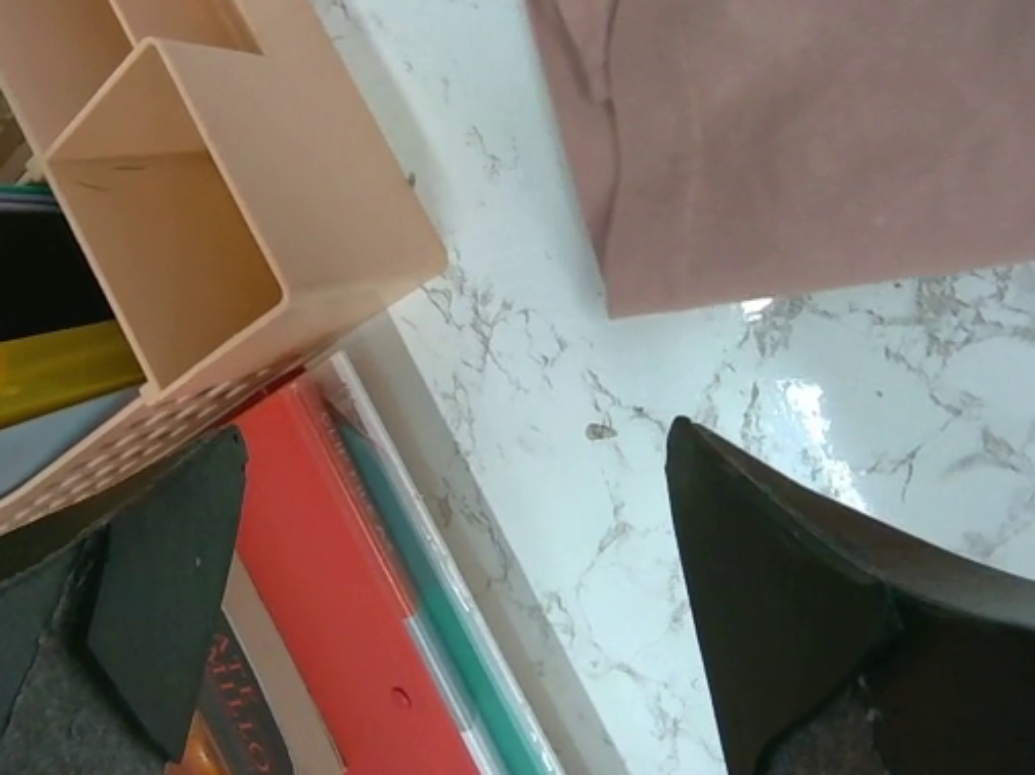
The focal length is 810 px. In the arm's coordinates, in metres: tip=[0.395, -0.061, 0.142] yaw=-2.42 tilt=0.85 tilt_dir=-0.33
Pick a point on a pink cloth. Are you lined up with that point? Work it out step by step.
Pink cloth: pixel (825, 60)
Where the gripper would land if lowered vertically: (650, 343)
Error right in the picture ~ 0.047 m
Error up in the picture ~ 0.084 m
Picture right, in the arm's axes = (cos(yaw), sin(yaw)) = (cos(-2.42), sin(-2.42)) = (-0.751, -0.661)
Picture up, in the arm's axes = (-sin(yaw), cos(yaw)) = (0.661, -0.751)
Move = error right * picture right + error up * picture up = 0.047 * (-0.751, -0.661) + 0.084 * (0.661, -0.751) = (0.020, -0.094) m
New position = tip + move = (0.395, -0.061) + (0.020, -0.094) = (0.415, -0.155) m
Distance to move = sqrt(0.020**2 + (-0.094)**2) = 0.096 m
Lined up (within 0.02 m)? 0.096 >= 0.02, so no
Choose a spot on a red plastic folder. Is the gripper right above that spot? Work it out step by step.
Red plastic folder: pixel (334, 598)
Where the gripper would land if lowered vertically: (650, 343)
Error right in the picture ~ -0.099 m
Error up in the picture ~ -0.094 m
Picture right, in the arm's axes = (cos(yaw), sin(yaw)) = (cos(-2.42), sin(-2.42)) = (-0.751, -0.661)
Picture up, in the arm's axes = (-sin(yaw), cos(yaw)) = (0.661, -0.751)
Move = error right * picture right + error up * picture up = -0.099 * (-0.751, -0.661) + (-0.094) * (0.661, -0.751) = (0.012, 0.136) m
New position = tip + move = (0.395, -0.061) + (0.012, 0.136) = (0.407, 0.075) m
Distance to move = sqrt(0.012**2 + 0.136**2) = 0.137 m
Lined up (within 0.02 m)? 0.137 >= 0.02, so no
